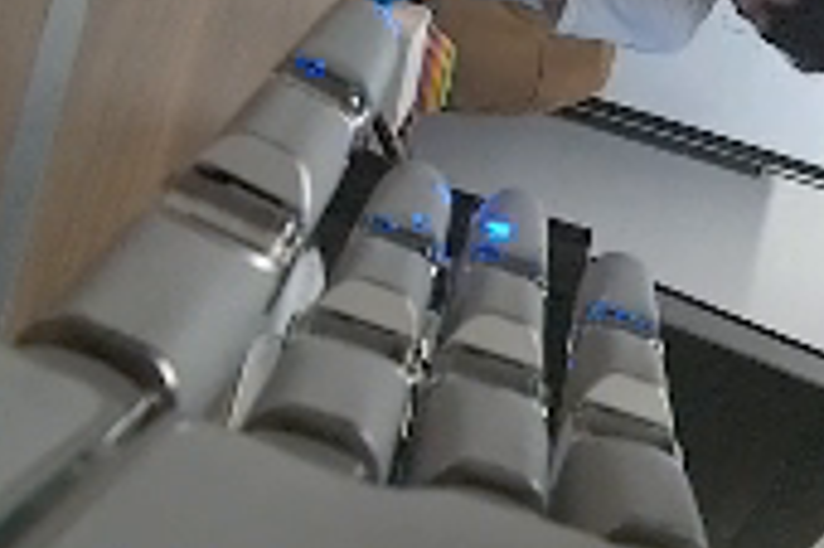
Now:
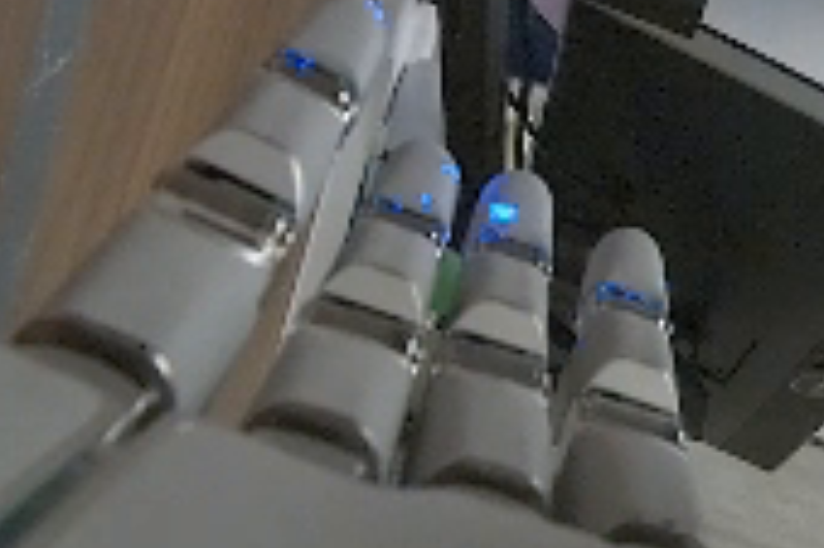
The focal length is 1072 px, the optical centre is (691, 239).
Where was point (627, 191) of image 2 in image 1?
hidden
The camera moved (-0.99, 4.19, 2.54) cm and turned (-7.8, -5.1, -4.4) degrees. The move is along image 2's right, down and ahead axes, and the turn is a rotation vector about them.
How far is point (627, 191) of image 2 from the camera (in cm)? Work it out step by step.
Match in image 1: hidden, so can't triangulate
Estimated depth ≈ 89.4 cm
